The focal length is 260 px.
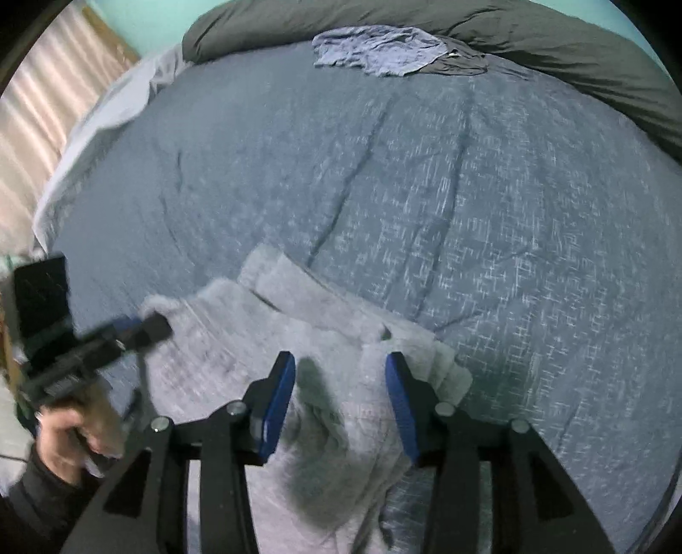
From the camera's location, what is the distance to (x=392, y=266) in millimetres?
218

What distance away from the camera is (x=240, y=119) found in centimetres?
35.5

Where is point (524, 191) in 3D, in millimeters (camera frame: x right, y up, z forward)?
(197, 108, 215)

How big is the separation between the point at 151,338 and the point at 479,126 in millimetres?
415

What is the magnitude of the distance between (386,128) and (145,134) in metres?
0.68

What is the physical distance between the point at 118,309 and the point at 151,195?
7.97 inches

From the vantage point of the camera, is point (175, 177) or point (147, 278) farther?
point (175, 177)

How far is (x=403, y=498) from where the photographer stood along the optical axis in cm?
15.5

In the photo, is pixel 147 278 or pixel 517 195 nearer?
pixel 517 195

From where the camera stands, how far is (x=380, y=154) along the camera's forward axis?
0.871 feet

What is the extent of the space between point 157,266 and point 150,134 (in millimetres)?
509

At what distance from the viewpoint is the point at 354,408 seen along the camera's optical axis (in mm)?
131

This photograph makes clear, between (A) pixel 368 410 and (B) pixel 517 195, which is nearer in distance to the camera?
(A) pixel 368 410

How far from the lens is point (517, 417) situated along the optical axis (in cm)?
15.7

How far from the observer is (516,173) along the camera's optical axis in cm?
22.4

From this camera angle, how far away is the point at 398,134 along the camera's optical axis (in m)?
0.27

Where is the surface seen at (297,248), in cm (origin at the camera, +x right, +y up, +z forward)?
(-4.1, 4.0, 24.1)
